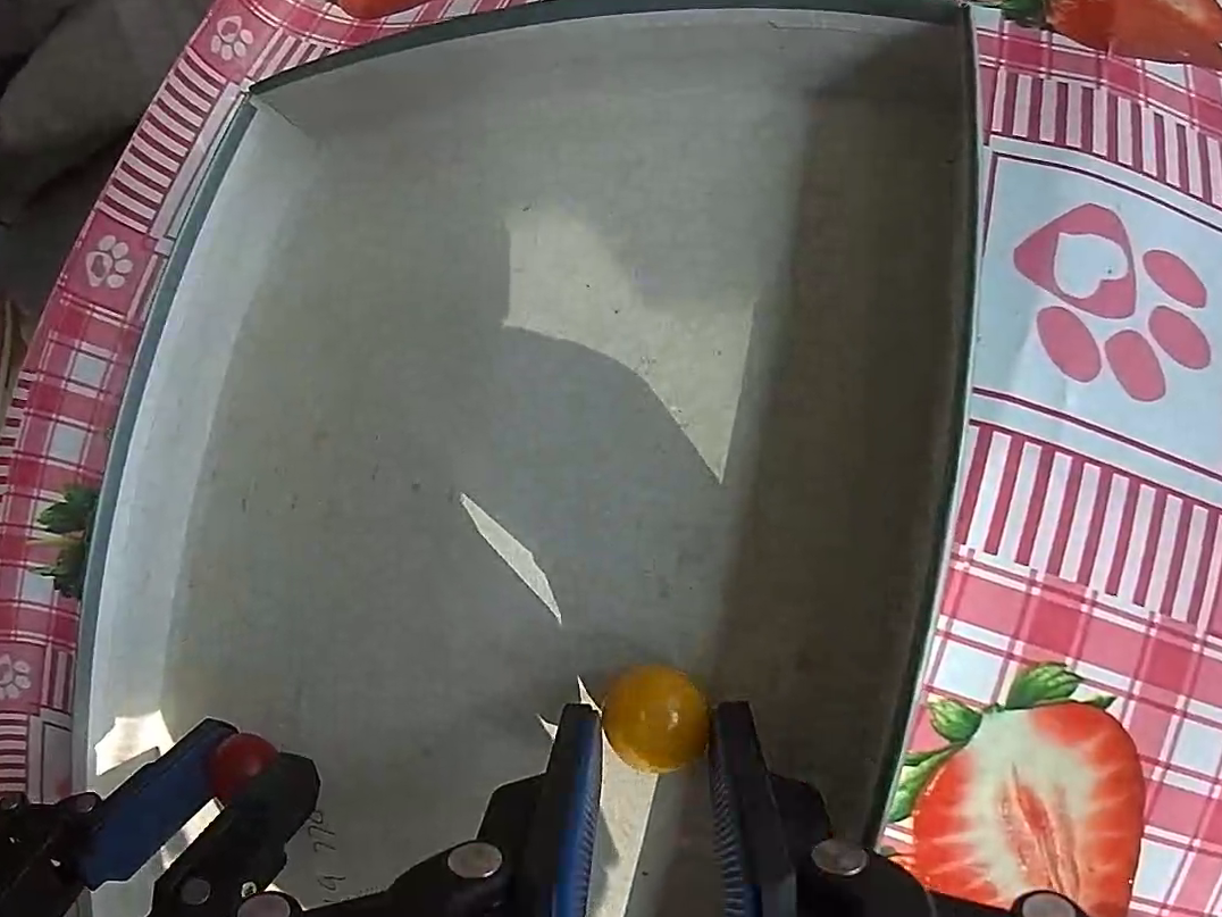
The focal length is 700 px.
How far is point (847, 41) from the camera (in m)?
0.117
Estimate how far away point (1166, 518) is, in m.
0.109
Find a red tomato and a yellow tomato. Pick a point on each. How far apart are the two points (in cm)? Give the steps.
Red tomato: at (242, 757), depth ≈ 14.8 cm
Yellow tomato: at (658, 720), depth ≈ 11.8 cm
Gap in the image plane ≈ 10.5 cm
Depth gap = 14.8 - 11.8 = 3.0 cm
Straight-line distance = sqrt(gap in the image plane^2 + depth gap^2) = sqrt(10.5^2 + 3.0^2) = 10.9 cm
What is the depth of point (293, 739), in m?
0.160
